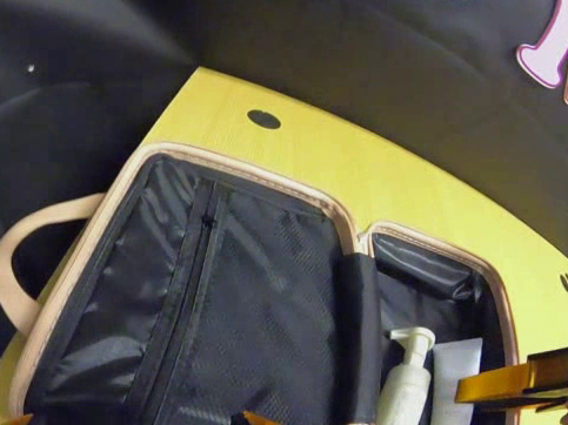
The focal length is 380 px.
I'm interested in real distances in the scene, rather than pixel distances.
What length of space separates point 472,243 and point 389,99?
308 millimetres

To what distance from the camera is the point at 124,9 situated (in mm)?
485

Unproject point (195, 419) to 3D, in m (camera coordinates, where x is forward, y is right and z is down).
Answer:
(0.205, -0.047, 0.149)

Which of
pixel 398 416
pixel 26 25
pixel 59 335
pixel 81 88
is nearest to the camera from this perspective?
pixel 59 335

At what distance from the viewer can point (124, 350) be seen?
0.698 feet

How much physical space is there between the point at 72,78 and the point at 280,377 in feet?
1.896

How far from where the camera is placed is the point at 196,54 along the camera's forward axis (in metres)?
0.611

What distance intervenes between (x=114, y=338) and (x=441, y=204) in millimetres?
604

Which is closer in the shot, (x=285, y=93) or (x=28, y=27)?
(x=28, y=27)

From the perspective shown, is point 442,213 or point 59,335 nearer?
point 59,335

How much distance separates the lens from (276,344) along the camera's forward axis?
0.269 metres

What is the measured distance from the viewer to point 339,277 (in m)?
0.342

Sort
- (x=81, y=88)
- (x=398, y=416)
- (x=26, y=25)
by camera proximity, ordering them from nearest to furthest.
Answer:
(x=398, y=416)
(x=26, y=25)
(x=81, y=88)

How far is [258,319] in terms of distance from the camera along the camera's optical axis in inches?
10.93

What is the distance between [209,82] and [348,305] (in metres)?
0.501

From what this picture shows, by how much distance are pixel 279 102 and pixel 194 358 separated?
1.791 feet

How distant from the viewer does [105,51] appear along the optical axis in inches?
20.55

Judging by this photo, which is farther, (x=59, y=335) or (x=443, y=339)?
(x=443, y=339)

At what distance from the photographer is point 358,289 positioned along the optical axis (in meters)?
0.322

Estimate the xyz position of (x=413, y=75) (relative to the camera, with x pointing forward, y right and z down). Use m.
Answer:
(0.568, 0.234, -0.253)

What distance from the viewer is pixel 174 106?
546mm

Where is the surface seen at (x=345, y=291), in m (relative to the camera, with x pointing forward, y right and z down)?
(0.327, 0.056, 0.076)

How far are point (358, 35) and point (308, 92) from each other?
0.171 meters
